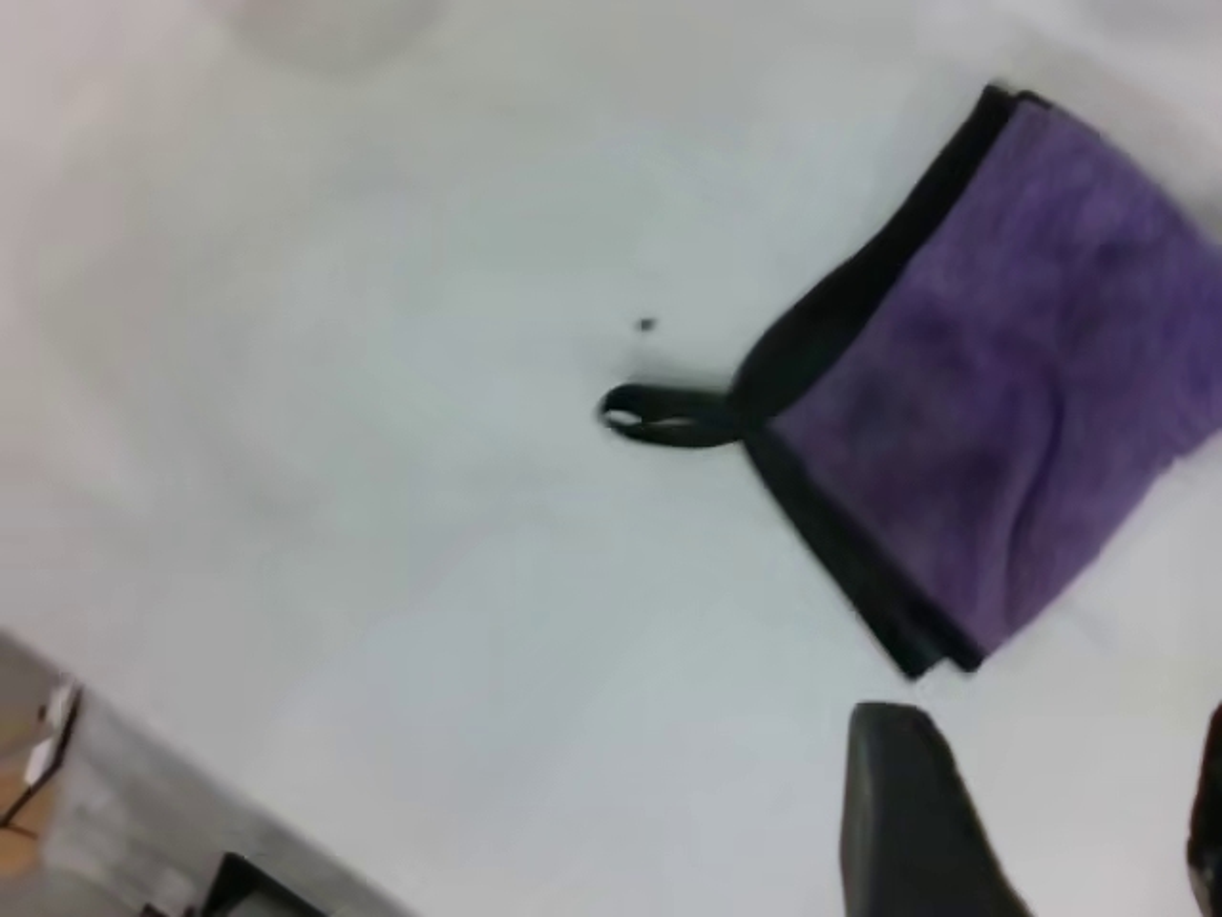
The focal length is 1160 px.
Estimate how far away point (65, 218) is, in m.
0.384
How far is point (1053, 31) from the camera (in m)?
0.275
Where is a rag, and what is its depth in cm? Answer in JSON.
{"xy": [1011, 419], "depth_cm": 28.3}
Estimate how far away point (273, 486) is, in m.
0.392
